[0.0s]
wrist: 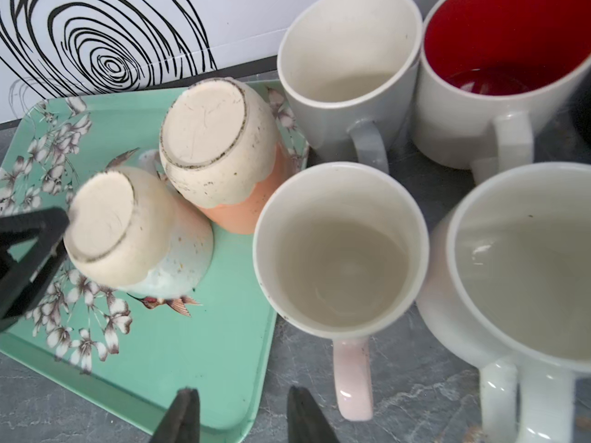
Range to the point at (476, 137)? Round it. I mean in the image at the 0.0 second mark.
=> It's about 8 in away.
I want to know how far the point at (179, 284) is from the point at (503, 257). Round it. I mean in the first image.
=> About 9 in.
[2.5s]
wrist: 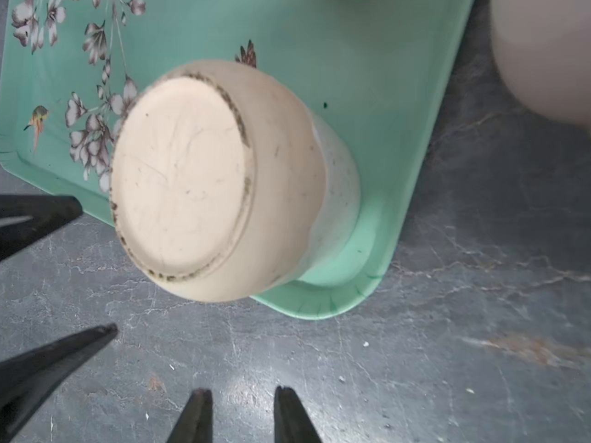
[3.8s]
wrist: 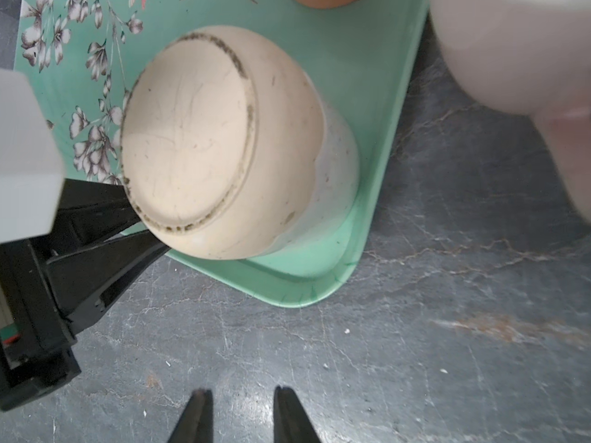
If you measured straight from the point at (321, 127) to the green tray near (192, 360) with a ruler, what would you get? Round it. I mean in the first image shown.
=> About 8 in, straight-line.
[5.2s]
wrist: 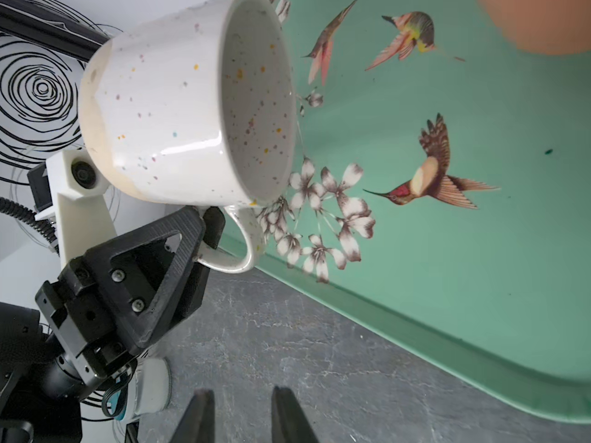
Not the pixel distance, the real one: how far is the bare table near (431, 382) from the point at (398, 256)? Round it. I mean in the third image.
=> Roughly 2 in in a straight line.
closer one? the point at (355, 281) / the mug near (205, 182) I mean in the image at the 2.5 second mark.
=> The mug near (205, 182) is closer to the camera.
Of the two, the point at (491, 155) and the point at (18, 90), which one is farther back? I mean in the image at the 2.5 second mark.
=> The point at (18, 90) is the more distant one.
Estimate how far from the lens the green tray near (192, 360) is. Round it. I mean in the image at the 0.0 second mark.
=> The camera is 10 in from the green tray near (192, 360).
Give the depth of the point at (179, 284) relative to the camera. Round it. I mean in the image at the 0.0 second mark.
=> The point at (179, 284) sits about 10 in away.
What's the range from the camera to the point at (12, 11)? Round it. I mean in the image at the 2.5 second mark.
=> Its depth is about 12 in.
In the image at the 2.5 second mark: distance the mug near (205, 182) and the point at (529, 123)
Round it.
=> Roughly 6 in.
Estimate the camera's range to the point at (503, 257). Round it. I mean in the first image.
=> 9 in from the camera.
